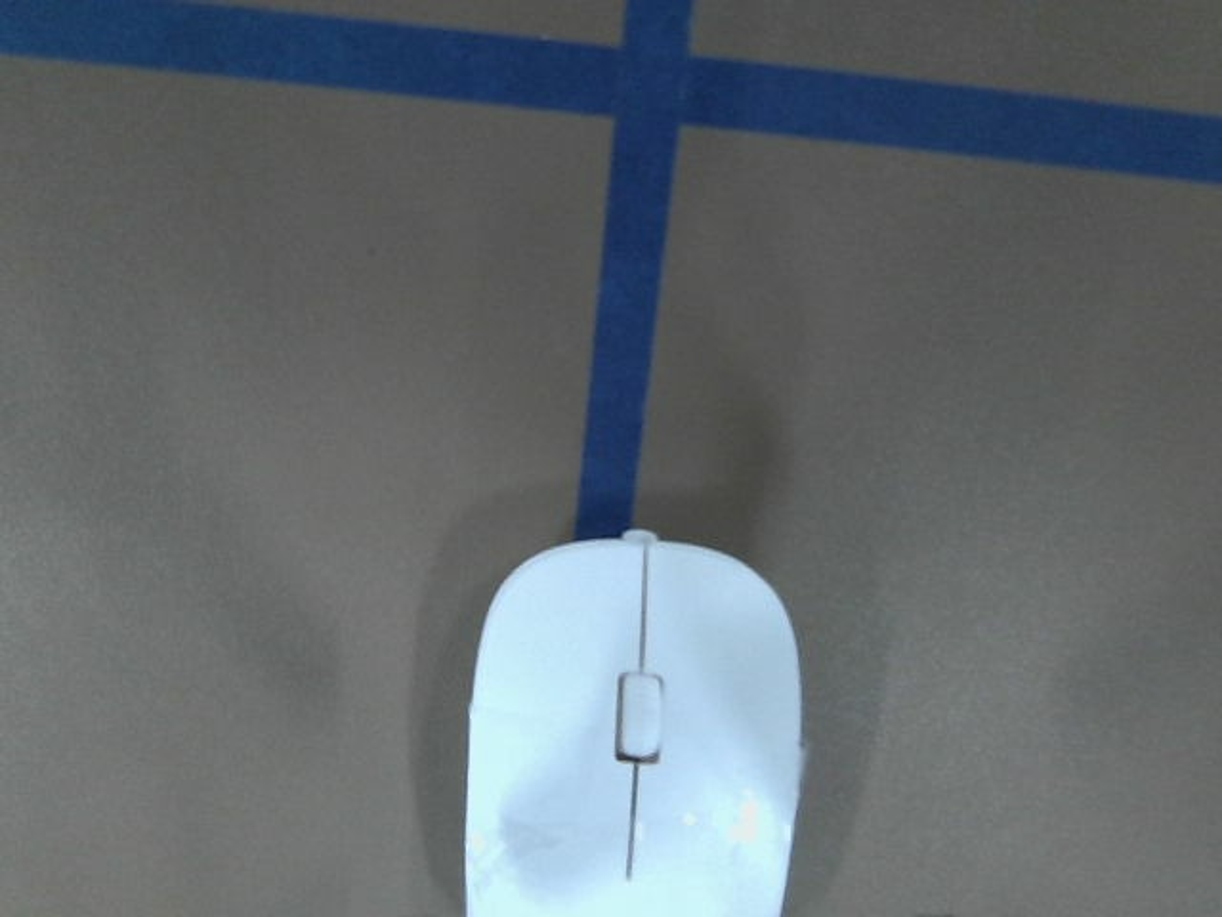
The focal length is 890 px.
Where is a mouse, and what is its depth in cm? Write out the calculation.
Pixel: (634, 740)
Endpoints: (470, 723), (800, 723)
Size in the image = 800 - 470 = 330 px
Real size ~ 5.6 cm
Depth = focal length * real size / size in the image = 890 * 5.6 / 330 = 15.1 cm
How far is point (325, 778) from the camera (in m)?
0.17
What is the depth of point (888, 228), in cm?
14.2
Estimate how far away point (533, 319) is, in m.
0.15
